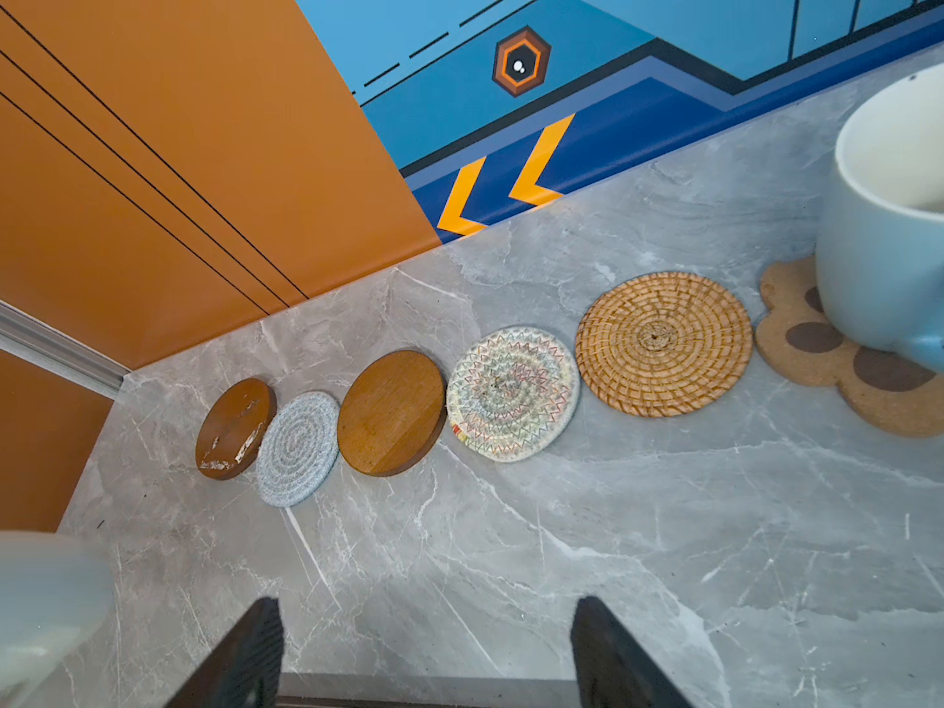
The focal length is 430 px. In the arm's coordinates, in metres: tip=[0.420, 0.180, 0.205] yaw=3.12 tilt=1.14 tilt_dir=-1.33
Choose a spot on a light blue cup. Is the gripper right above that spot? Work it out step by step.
Light blue cup: at (930, 233)
Where the gripper would land: (600, 659)
Offset right in the picture ≈ 0.163 m
Offset up in the picture ≈ 0.115 m
Picture right, in the arm's axes = (cos(yaw), sin(yaw)) = (cos(3.12), sin(3.12)) = (-1.000, 0.022)
Picture up, in the arm's axes = (-sin(yaw), cos(yaw)) = (-0.022, -1.000)
Move = offset right × picture right + offset up × picture up = 0.163 × (-1.000, 0.022) + 0.115 × (-0.022, -1.000) = (-0.166, -0.111) m
Target = tip + move = (0.420, 0.180) + (-0.166, -0.111) = (0.254, 0.069) m
Distance to move = √((-0.166)² + (-0.111)²) = 0.200 m
Lined up (within 0.02 m)? 0.200 ≥ 0.02, so no
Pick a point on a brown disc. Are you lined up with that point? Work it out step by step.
Brown disc: at (235, 430)
Where the gripper would land: (600, 659)
Offset right in the picture ≈ -0.335 m
Offset up in the picture ≈ 0.206 m
Picture right, in the arm's axes = (cos(yaw), sin(yaw)) = (cos(3.12), sin(3.12)) = (-1.000, 0.022)
Picture up, in the arm's axes = (-sin(yaw), cos(yaw)) = (-0.022, -1.000)
Move = offset right × picture right + offset up × picture up = -0.335 × (-1.000, 0.022) + 0.206 × (-0.022, -1.000) = (0.330, -0.213) m
Target = tip + move = (0.420, 0.180) + (0.330, -0.213) = (0.750, -0.033) m
Distance to move = √(0.330² + (-0.213)²) = 0.393 m
Lined up (within 0.02 m)? 0.393 ≥ 0.02, so no
